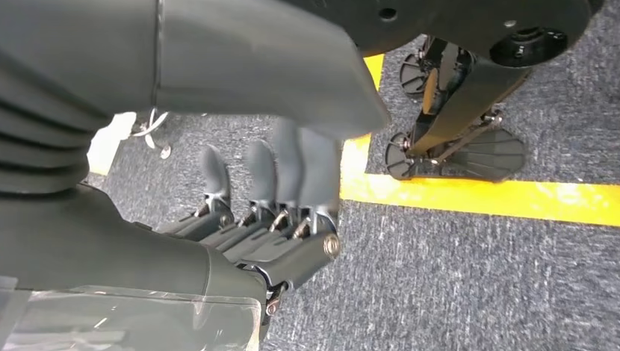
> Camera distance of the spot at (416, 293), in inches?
From the lens, the spot at (416, 293) is about 23.3 inches away.
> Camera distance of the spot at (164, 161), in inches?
From the lens, the spot at (164, 161) is about 42.3 inches away.
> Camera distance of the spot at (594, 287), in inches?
From the lens, the spot at (594, 287) is about 18.5 inches away.
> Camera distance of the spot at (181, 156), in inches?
From the lens, the spot at (181, 156) is about 40.9 inches away.
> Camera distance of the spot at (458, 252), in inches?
From the lens, the spot at (458, 252) is about 22.7 inches away.
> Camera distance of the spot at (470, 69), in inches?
From the lens, the spot at (470, 69) is about 12.2 inches away.
